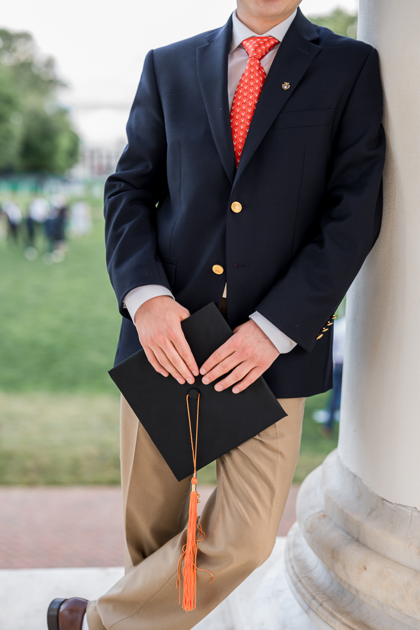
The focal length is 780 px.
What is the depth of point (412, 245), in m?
1.43
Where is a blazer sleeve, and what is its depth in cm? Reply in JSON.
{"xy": [336, 219], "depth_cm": 140.7}
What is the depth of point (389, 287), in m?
1.48
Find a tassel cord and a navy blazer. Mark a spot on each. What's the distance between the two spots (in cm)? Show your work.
Tassel cord: at (191, 534), depth ≈ 148.2 cm
Navy blazer: at (271, 185), depth ≈ 144.0 cm
Offset across the image ≈ 66.8 cm
Depth offset = 148.2 − 144.0 = 4.2 cm
Straight-line distance = √(offset across the image² + depth offset²) = √(66.8² + 4.2²) = 66.9 cm
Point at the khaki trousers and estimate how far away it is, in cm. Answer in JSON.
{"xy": [221, 524], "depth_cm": 151.0}
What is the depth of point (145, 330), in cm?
148.8
